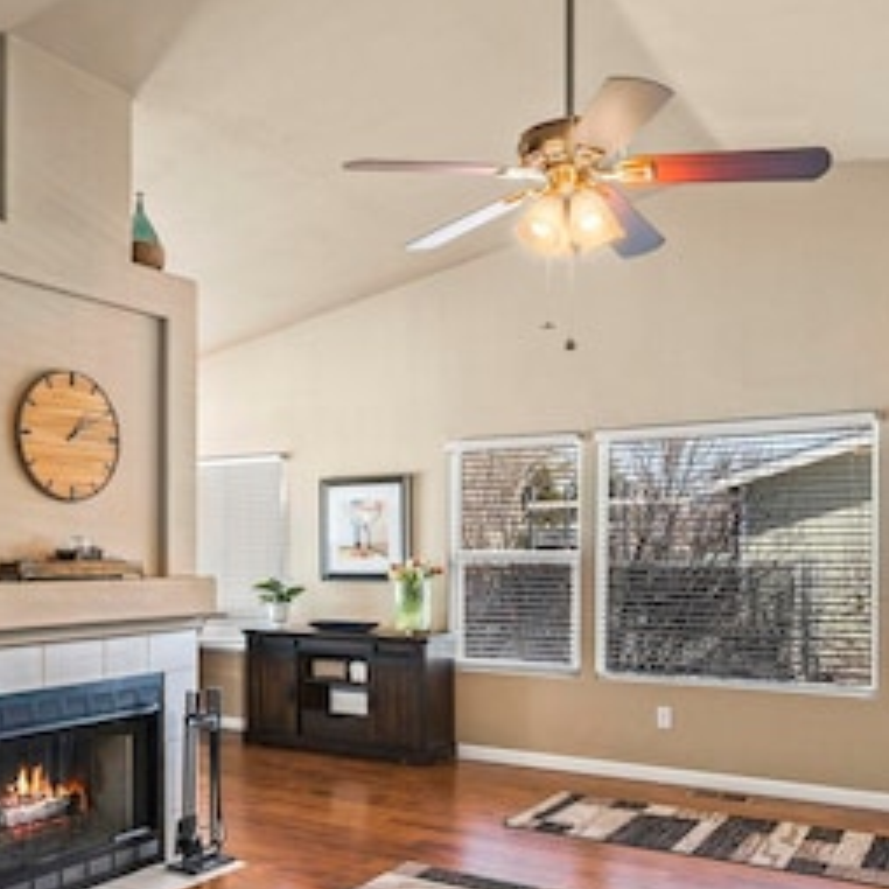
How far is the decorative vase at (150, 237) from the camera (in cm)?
433.6
